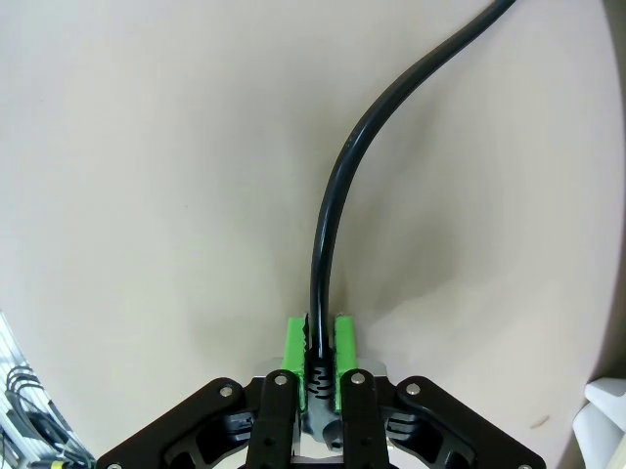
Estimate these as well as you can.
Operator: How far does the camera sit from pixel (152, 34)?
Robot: 4.9 inches
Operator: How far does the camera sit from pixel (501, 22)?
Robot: 4.5 inches
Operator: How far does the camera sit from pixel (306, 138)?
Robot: 5.4 inches
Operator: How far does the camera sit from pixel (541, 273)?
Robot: 6.0 inches
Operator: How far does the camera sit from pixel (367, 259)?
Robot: 6.1 inches
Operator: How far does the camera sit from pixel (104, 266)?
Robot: 6.3 inches
